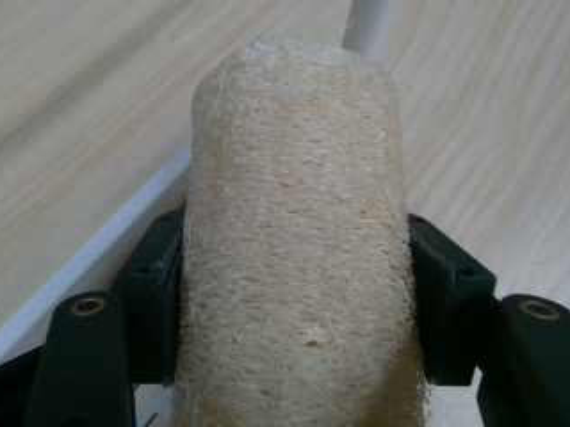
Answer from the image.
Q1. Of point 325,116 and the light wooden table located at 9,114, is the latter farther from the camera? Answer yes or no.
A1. Yes

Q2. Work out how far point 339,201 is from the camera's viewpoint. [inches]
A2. 2.5 inches

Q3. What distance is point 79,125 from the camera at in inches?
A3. 5.4 inches

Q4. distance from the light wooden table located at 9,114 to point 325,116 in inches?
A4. 5.2 inches

